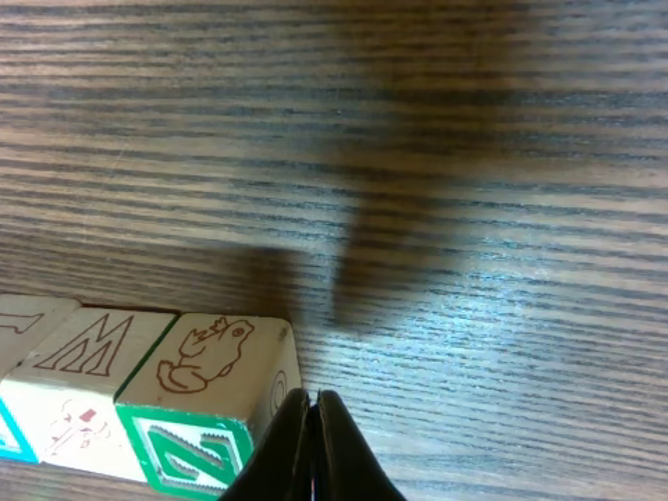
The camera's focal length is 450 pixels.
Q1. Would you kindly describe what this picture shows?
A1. A row of wooden toy blocks with letters and drawings sits on a striped wood-grain surface, with the dark tip of a gripper at the bottom edge.

Q2. which one is more distant the pale block at (77, 397) or the surface at (544, 452)
A2. surface at (544, 452)

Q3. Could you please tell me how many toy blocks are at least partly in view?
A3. There are three toy blocks at least partly in view.

Q4. How far into the scene is the surface at (622, 452), counting from the camera in millimeters? Just the number.
A4. 109

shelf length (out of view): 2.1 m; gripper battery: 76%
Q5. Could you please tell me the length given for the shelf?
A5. The shelf's length is given as 2.1 m.

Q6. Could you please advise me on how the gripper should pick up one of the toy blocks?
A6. Grip opposite sides gently but firmly.

